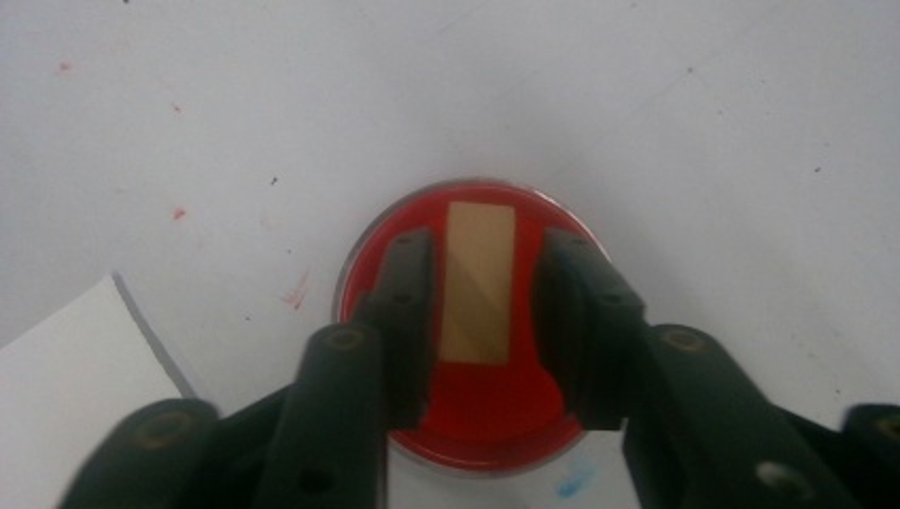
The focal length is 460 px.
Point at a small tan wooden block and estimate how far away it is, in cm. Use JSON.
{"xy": [478, 223], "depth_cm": 9.8}
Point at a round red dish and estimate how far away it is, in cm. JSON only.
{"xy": [497, 427], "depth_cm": 11.9}
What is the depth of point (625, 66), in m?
0.154
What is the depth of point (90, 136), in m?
0.139
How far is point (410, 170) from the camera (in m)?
0.144
